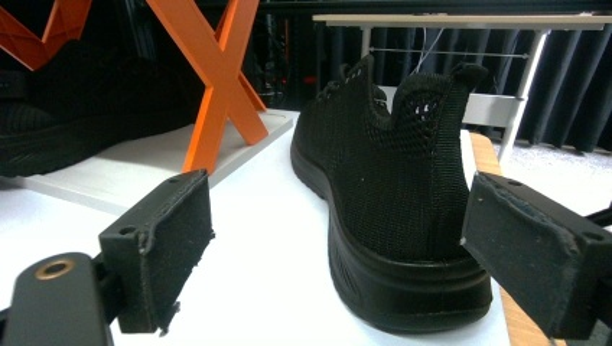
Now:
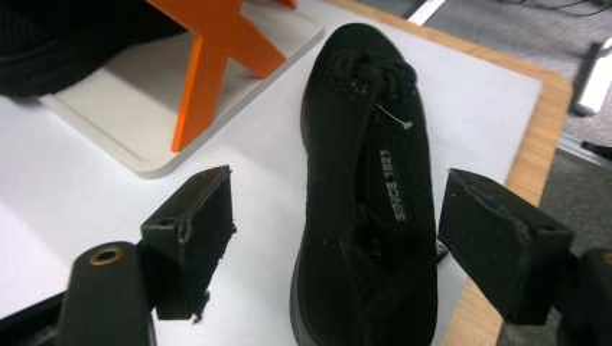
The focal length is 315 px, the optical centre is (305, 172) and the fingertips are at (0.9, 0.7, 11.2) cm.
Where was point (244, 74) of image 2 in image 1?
[236, 143]
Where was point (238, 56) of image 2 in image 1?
[235, 119]
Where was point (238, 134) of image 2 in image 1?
[238, 183]
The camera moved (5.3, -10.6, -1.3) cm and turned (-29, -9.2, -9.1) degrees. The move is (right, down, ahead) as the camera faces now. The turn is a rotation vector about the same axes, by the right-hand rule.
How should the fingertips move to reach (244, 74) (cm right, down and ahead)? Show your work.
Match in image 1: (236, 143)
Lens distortion: small
With the camera's turn undone = (236, 143) rotated by (29, 9.2, 9.1) degrees = (301, -48)
Parallax in y = -48 - 74 = -122 px
Pixels from centre = -48 - 172 = -220 px
Depth = (focal length · move down - pixels from centre · move ahead) / parallax = (315 · (-10.6) - (-220) · (-1.3)) / (-122) = (-3339 - 286) / (-122) = -3625 / (-122) = 29.7 cm
Right of the camera = (x - centre x) · depth / focal length = (244 - 305) · 29.7 / 315 = -5.8 cm
Down from the camera = (y - centre y) · depth / focal length = (74 - 172) · 29.7 / 315 = -9.2 cm
From the fingertips = (right, down, depth) - fingertips = (-5.8, -9.2, 29.7) - (0.9, 0.7, 11.2) = (-6.7, -9.9, 18.5) cm
Would closing now pinch that exact spot? no
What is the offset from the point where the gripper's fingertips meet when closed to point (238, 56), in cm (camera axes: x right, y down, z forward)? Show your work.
Match in image 1: (235, 119)
Lens distortion: small
With the camera's turn undone = (235, 119) rotated by (29, 9.2, 9.1) degrees = (303, -85)
Parallax in y = -85 - 56 = -141 px
Pixels from centre = -85 - 172 = -257 px
Depth = (focal length · move down - pixels from centre · move ahead) / parallax = (315 · (-10.6) - (-257) · (-1.3)) / (-141) = (-3339 - 334.1) / (-141) = -3673.1 / (-141) = 26.1 cm
Right of the camera = (x - centre x) · depth / focal length = (238 - 305) · 26.1 / 315 = -5.6 cm
Down from the camera = (y - centre y) · depth / focal length = (56 - 172) · 26.1 / 315 = -9.6 cm
From the fingertips = (right, down, depth) - fingertips = (-5.6, -9.6, 26.1) - (0.9, 0.7, 11.2) = (-6.5, -10.3, 14.9) cm
Would closing now pinch that exact spot? no
